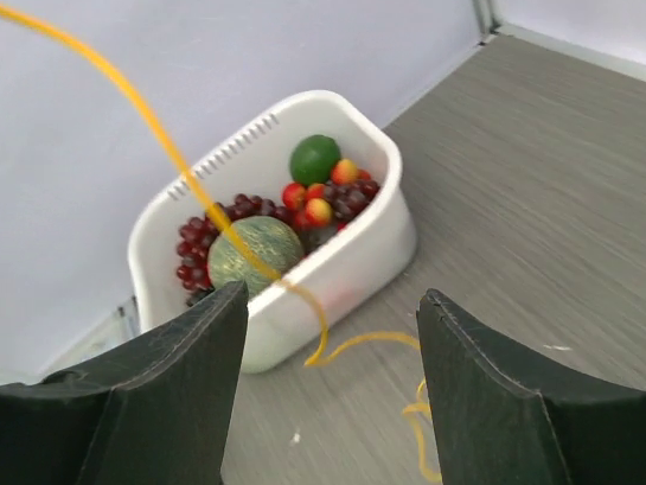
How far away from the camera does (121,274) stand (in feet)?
2.479

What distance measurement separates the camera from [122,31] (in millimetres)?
566

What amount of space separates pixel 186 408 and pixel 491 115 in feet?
2.132

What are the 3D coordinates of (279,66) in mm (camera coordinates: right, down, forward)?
(-64, -256, 677)

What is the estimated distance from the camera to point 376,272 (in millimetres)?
529

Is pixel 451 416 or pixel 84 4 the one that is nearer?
pixel 451 416

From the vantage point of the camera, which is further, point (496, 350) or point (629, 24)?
point (629, 24)

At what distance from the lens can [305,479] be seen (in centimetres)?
48.6

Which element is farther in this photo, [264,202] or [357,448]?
[264,202]

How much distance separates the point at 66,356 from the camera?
0.783m

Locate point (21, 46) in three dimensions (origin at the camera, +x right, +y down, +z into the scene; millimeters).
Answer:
(-340, -221, 532)

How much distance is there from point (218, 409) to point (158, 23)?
58.5cm

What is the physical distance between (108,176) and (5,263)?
0.189 metres

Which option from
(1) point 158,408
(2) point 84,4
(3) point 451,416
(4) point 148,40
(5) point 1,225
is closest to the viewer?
(1) point 158,408

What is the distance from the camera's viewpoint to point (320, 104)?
60.9 centimetres

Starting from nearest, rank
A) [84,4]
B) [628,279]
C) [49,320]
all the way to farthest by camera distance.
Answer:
[628,279]
[84,4]
[49,320]

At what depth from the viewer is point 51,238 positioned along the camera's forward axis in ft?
2.199

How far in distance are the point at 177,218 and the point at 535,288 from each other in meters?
0.465

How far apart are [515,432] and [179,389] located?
0.059 metres

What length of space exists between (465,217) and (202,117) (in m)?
0.392

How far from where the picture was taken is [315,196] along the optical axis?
0.614m

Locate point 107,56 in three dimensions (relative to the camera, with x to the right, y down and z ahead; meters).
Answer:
(-0.264, -0.228, 0.573)

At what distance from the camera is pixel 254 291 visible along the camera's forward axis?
548 mm
